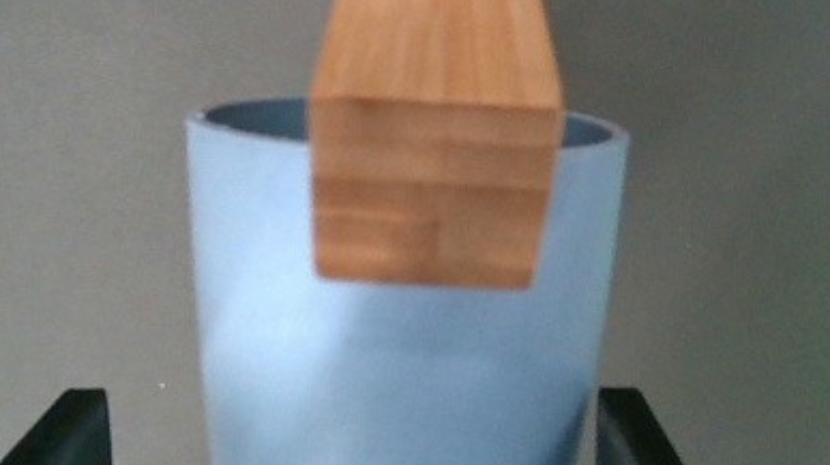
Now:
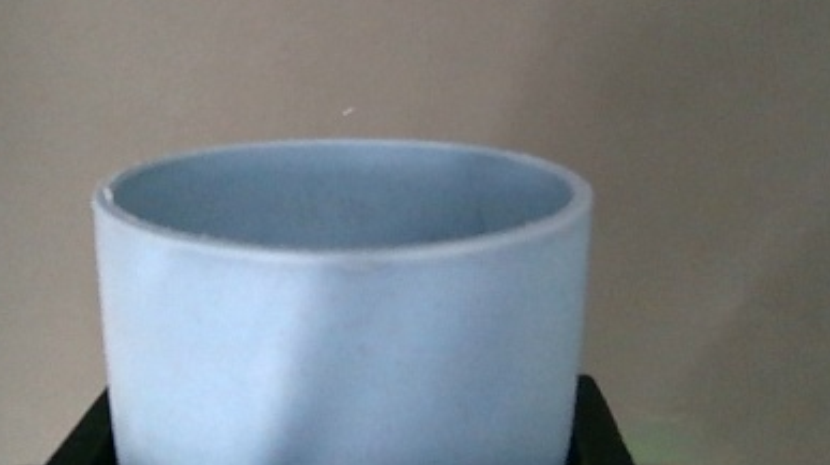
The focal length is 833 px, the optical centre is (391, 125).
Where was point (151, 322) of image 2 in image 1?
moved
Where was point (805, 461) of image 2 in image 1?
out of view
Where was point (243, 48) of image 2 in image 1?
[60, 331]
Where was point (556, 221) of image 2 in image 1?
moved
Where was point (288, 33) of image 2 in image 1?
[102, 321]
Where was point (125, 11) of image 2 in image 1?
out of view
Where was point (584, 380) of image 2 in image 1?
on the gripper
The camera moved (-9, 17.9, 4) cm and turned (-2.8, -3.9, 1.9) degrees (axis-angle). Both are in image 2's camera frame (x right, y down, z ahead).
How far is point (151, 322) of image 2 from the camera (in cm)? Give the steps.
In image 1: it moved, so can't triangulate
Depth by eye: about 10.8 cm
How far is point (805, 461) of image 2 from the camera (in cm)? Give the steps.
In image 1: out of view, so can't triangulate
Depth by eye: about 78.1 cm
